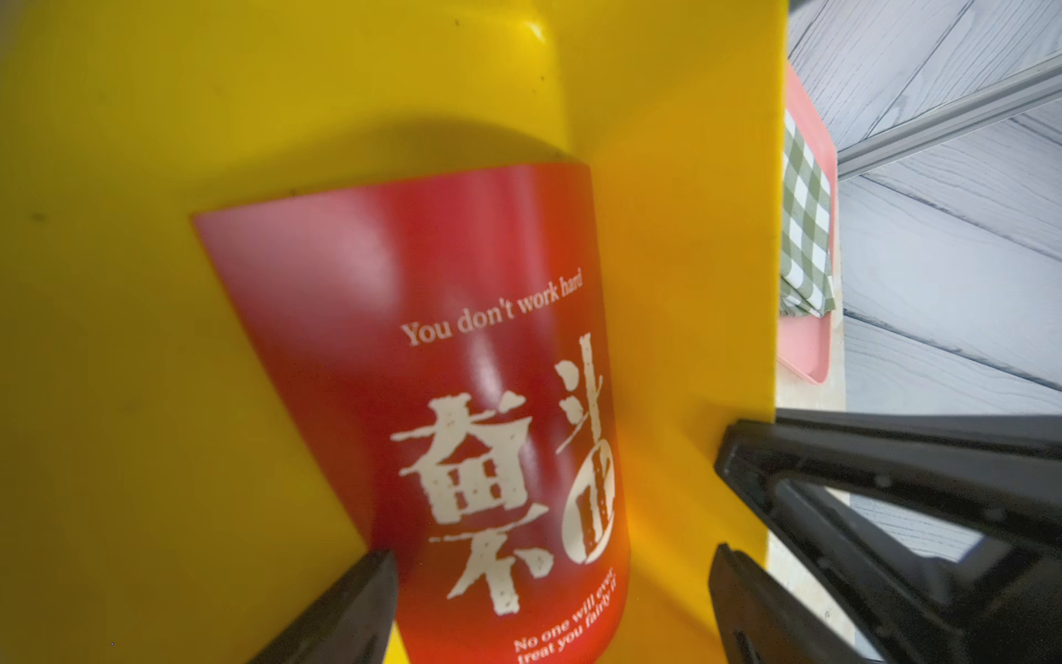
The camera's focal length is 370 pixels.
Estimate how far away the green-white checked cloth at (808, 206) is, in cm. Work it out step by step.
Physical size: about 17.0 cm
Endpoints: (807, 314), (809, 148)
Size in pixels = sqrt((809 - 807)^2 + (314 - 148)^2) = 166 px
Distance from the camera = focal length * physical size / size in pixels = 370 * 17.0 / 166 = 37.9 cm
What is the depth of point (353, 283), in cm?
6.8
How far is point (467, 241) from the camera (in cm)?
6.8
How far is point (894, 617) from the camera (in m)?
0.082
